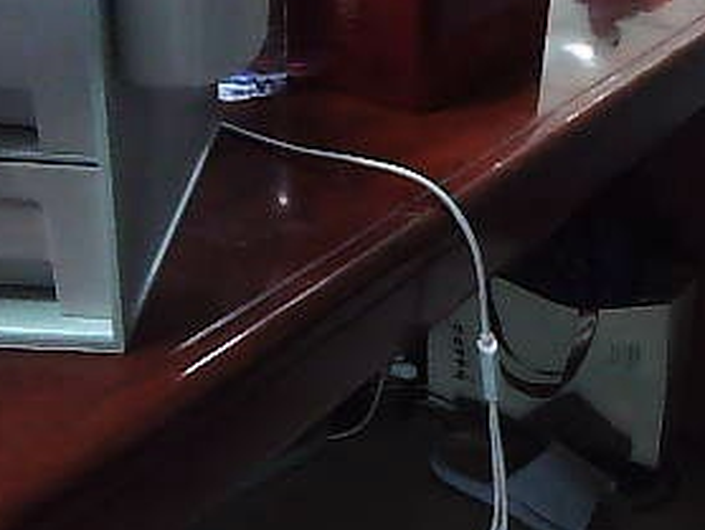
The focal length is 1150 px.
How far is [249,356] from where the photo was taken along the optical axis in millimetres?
422

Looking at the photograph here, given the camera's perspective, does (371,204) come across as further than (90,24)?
Yes

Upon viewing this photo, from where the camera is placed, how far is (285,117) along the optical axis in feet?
1.989

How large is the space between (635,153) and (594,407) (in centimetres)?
81.2

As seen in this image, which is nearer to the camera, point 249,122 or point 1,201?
point 1,201

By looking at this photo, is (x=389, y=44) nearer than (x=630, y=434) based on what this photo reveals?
Yes

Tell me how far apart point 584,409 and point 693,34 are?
0.788 meters

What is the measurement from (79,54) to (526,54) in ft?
1.264

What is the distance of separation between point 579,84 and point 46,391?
0.393m

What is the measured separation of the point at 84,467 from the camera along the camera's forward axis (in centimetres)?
36.4

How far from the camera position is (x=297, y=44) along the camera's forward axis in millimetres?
648

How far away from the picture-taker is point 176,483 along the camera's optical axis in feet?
1.312

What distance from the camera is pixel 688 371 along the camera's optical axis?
4.957 feet

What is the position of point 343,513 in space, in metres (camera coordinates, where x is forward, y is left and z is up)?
(1.480, 0.010, -0.316)

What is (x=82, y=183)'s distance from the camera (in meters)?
0.389

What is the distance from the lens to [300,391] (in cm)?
45.1

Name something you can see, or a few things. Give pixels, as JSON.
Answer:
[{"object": "white cable", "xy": [488, 368]}]

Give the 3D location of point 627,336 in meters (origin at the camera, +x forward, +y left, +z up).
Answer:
(1.397, -0.339, -0.088)
